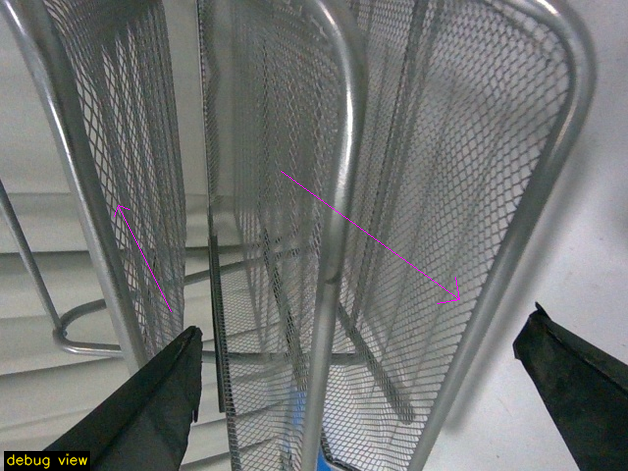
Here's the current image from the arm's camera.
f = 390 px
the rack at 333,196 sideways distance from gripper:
Left by 0.4 cm
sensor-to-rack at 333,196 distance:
8.6 cm
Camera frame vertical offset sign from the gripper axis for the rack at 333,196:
Up
